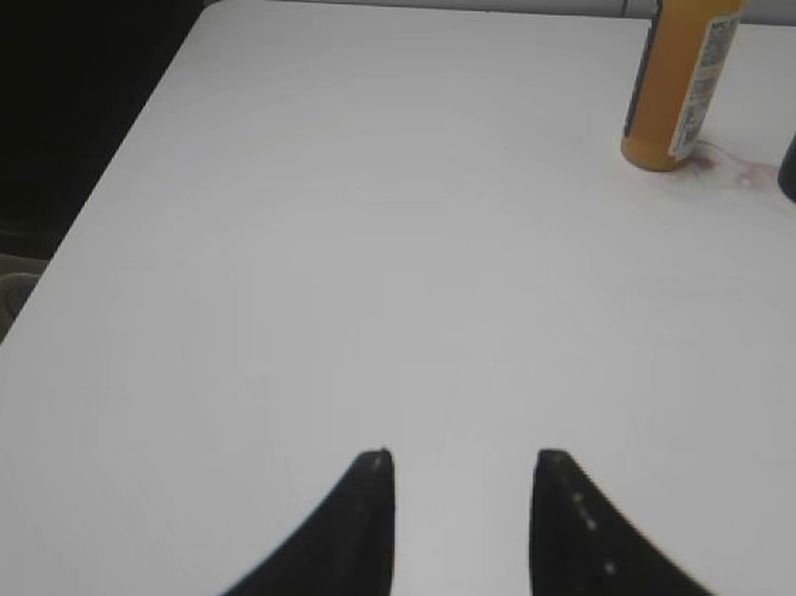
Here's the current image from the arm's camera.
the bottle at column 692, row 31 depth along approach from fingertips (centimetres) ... 35.5
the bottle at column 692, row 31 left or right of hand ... right
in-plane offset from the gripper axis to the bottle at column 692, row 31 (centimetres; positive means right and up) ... [14.2, 8.7]
